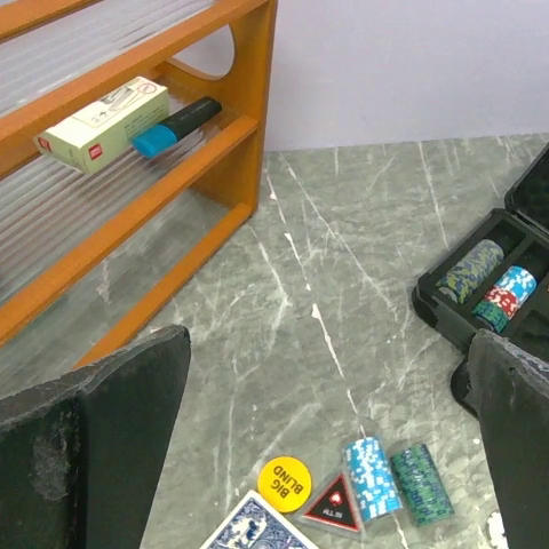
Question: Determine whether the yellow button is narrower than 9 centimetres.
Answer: yes

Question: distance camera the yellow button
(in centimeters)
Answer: 46.6

